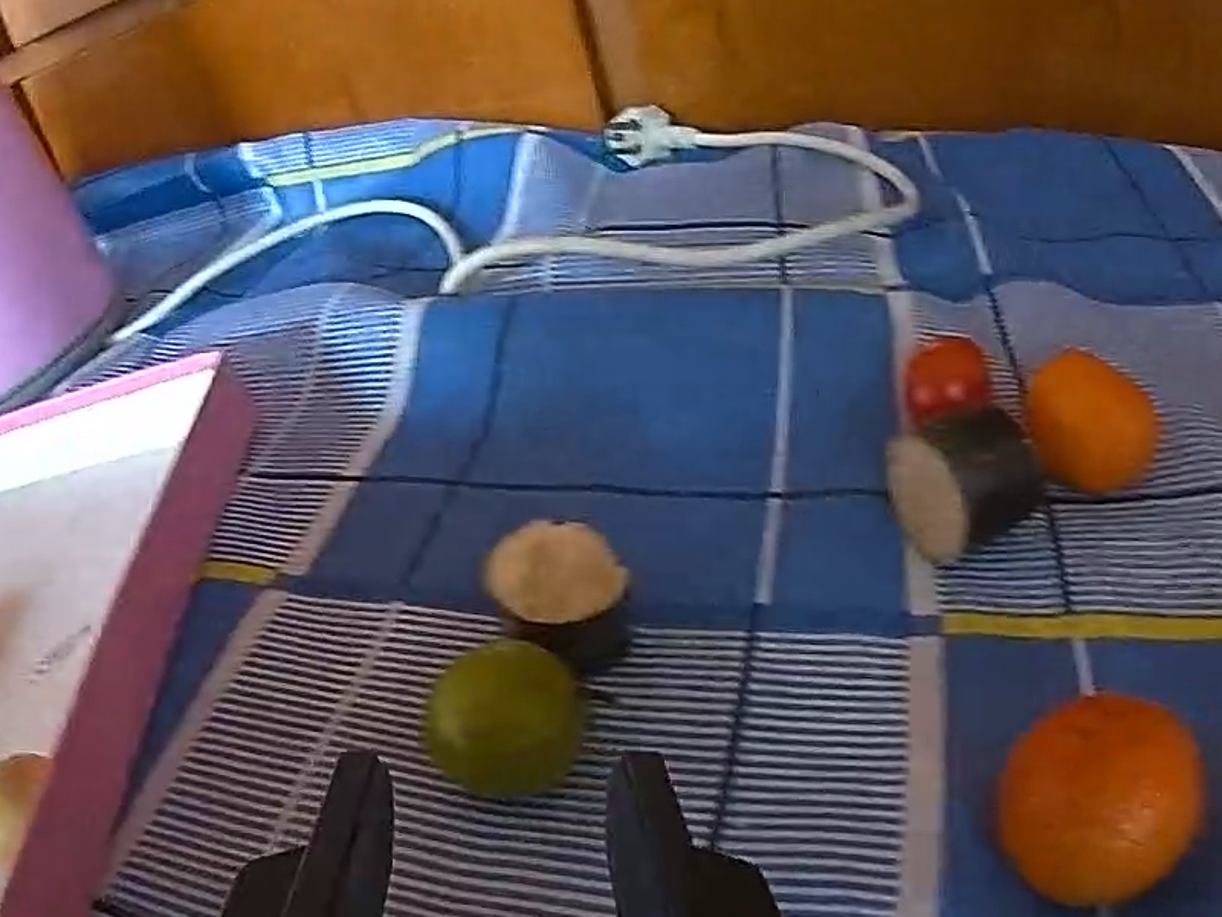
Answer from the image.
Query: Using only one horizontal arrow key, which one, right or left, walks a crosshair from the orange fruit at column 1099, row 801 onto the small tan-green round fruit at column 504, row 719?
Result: left
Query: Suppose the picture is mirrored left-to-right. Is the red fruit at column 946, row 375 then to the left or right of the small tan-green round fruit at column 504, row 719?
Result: left
